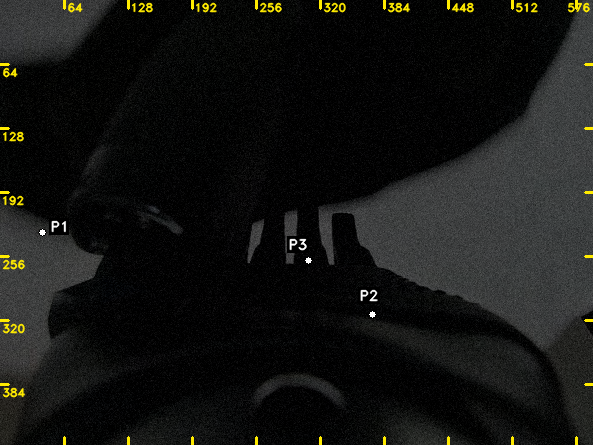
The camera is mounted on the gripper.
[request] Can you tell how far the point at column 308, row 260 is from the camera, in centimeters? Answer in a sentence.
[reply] The point at column 308, row 260 has a depth from the camera of 10.6 centimetres.
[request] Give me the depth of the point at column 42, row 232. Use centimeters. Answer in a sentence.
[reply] Relative to the camera, the point at column 42, row 232 sits at a depth of 19.1 centimetres.
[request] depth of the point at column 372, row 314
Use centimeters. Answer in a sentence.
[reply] The depth of the point at column 372, row 314 is 5.7 centimetres.
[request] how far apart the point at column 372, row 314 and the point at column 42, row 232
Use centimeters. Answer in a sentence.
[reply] The Euclidean distance from the point at column 372, row 314 to the point at column 42, row 232 measures 22.6 centimetres.
